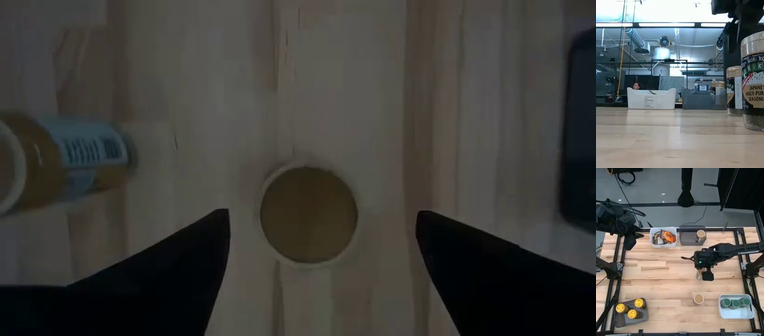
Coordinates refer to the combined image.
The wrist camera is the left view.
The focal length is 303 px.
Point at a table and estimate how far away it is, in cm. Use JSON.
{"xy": [373, 93], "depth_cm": 26.4}
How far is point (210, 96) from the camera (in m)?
0.258
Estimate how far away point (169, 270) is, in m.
0.066
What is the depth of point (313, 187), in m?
0.158
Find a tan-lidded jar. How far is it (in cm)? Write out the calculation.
Location: (309, 214)
Opposite edges: (299, 162), (316, 267)
Size in pixels = sqrt((316 - 299)**2 + (267 - 162)**2) = 106 px
Actual size ~ 5.6 cm
Depth = focal length * actual size / size in pixels = 303 * 5.6 / 106 = 16.0 cm
